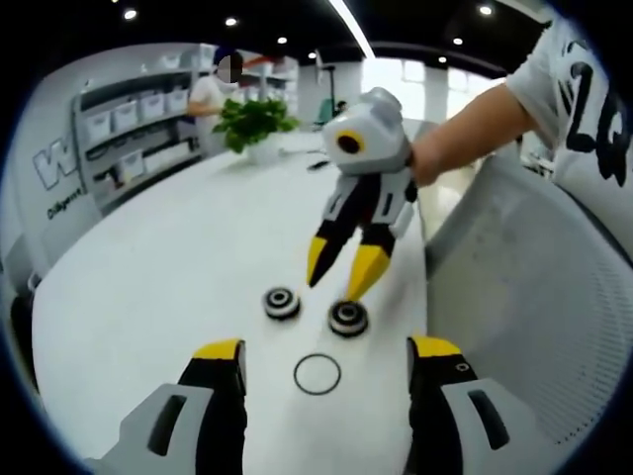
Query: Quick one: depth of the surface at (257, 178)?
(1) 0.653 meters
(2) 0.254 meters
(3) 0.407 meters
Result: (1)
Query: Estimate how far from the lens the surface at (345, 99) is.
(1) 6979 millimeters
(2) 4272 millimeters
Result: (2)
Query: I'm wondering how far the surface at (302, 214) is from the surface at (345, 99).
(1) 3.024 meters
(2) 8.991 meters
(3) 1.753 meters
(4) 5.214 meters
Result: (4)
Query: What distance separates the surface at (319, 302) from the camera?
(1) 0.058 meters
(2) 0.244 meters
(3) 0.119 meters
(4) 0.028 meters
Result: (2)
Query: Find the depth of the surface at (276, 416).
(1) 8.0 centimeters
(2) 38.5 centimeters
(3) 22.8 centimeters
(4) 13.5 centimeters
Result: (4)
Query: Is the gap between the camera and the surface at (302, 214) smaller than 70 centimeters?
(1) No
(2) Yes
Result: (2)
